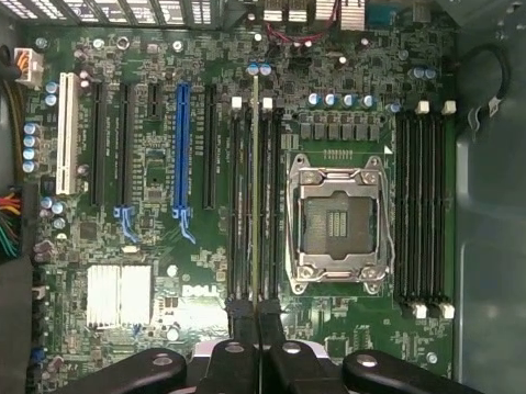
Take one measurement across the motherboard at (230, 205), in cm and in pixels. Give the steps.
Real size ≈ 30.4 cm
Endpoints: (40, 209), (452, 201)
Size in the image = √((452 - 40)² + (209 - 201)²) = 412 px
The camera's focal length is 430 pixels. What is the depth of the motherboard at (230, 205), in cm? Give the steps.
Depth = focal length · real size / size in the image = 430 · 30.4 / 412 = 31.7 cm
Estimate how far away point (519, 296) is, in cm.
25.8
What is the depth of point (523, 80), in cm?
25.9
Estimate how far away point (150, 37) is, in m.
0.321
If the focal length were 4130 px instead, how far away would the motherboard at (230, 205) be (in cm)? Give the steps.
Depth = focal length · real size / size in the image = 4130 · 30.4 / 412 = 304.7 cm
